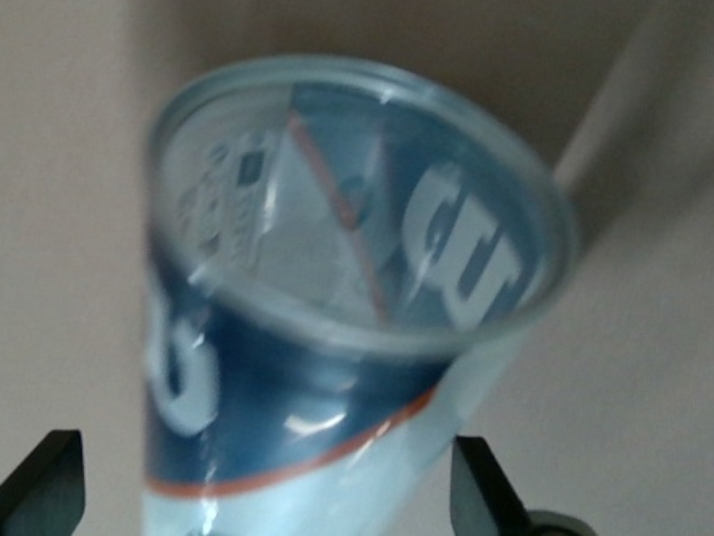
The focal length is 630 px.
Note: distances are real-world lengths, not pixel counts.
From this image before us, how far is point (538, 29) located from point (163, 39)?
3.36 inches

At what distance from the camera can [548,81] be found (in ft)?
0.444

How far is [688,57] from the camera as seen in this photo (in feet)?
0.415

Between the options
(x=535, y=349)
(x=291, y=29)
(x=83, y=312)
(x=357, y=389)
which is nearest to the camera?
(x=357, y=389)

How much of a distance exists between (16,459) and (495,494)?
28.9cm

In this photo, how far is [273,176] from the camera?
14.5cm

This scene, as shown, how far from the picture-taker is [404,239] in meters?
0.155

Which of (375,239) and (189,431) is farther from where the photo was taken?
(375,239)

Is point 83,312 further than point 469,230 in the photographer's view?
Yes

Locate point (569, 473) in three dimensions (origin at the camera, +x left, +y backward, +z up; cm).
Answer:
(-7.3, -22.6, -7.1)

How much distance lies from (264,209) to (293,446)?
0.055 metres

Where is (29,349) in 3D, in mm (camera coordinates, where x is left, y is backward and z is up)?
(134, -248, -34)

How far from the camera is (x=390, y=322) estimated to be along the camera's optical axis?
16.1 centimetres

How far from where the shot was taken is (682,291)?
0.540 feet

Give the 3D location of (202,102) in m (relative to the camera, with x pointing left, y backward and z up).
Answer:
(0.035, -0.136, 0.037)

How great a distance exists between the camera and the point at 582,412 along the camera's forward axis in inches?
8.00

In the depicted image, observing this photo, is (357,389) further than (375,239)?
No

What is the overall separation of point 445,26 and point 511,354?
0.080 meters

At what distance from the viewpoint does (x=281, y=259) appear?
15.2cm

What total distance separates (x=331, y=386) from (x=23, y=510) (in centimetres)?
6.4

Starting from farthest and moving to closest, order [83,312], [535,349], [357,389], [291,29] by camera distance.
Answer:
[83,312]
[535,349]
[291,29]
[357,389]

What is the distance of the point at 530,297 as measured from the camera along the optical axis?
157 millimetres

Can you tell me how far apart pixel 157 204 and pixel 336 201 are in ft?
0.152
